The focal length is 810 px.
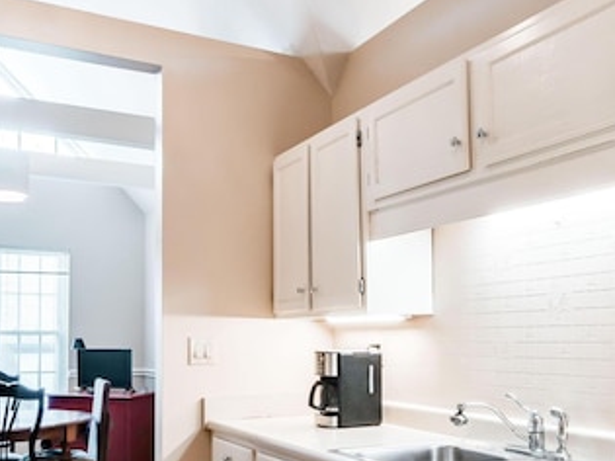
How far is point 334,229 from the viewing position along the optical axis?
3.11 m

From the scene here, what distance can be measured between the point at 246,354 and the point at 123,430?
137 inches

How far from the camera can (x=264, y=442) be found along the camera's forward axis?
9.45 feet

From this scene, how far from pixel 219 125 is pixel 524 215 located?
61.9 inches

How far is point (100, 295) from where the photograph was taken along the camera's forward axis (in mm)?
8394

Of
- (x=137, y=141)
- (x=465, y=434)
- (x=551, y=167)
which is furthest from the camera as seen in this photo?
(x=137, y=141)

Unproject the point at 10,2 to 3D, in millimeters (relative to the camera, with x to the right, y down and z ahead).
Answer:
(-1172, -904, 3240)

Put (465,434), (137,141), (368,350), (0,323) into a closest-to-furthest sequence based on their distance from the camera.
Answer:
(465,434) < (368,350) < (137,141) < (0,323)

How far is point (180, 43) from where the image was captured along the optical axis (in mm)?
3556

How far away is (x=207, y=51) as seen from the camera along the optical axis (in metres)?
3.62

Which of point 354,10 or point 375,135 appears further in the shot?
point 354,10

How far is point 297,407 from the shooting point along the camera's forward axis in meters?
3.61

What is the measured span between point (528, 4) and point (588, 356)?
1.12m

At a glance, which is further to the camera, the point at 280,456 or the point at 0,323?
the point at 0,323

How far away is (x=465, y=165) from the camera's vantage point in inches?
92.0

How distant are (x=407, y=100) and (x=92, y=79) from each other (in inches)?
155

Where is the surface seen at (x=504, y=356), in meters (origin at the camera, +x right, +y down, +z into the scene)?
(0.66, 0.42, 2.67)

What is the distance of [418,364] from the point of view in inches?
124

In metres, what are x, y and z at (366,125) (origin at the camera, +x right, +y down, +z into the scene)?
(0.22, -0.38, 2.93)

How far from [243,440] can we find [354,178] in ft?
3.50

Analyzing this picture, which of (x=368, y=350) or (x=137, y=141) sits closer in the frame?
(x=368, y=350)

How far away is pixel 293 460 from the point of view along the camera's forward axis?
268 centimetres

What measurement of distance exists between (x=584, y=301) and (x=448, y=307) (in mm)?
709
